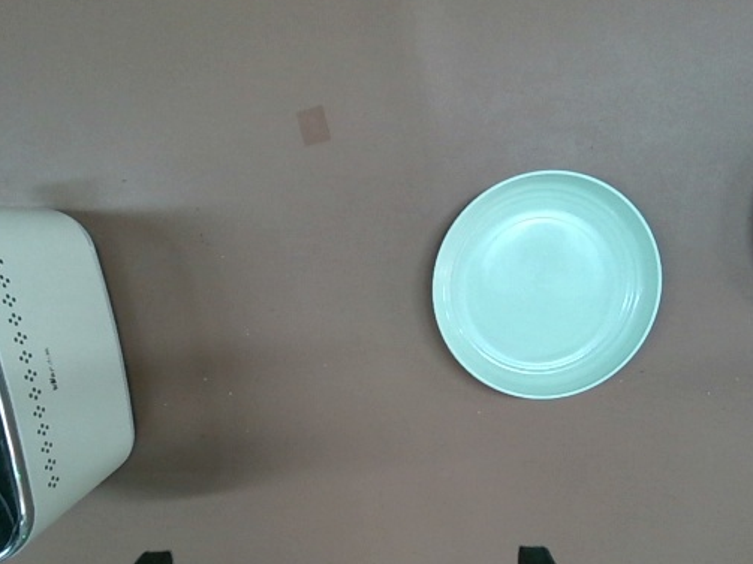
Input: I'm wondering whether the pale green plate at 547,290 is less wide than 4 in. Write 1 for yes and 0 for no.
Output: 0
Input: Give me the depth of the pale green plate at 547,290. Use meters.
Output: approximately 0.522 m
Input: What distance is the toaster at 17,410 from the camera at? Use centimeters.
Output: approximately 38.2 cm
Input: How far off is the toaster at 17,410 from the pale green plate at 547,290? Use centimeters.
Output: approximately 42.4 cm
